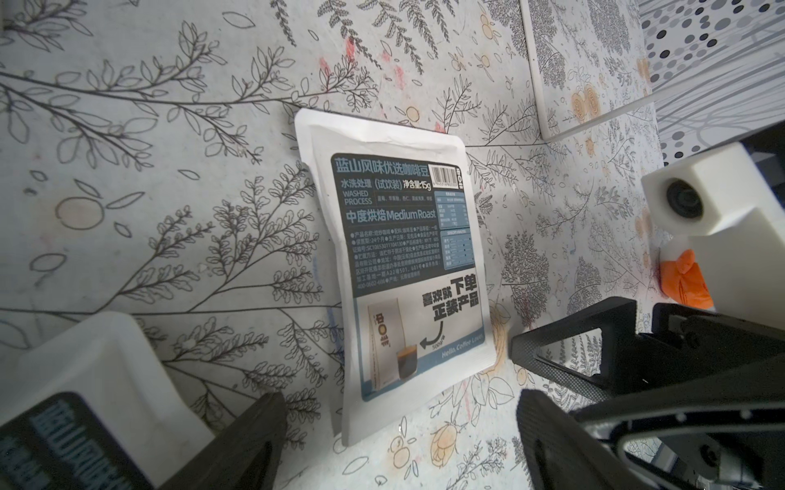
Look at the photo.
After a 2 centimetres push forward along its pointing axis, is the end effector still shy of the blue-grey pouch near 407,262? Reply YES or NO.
YES
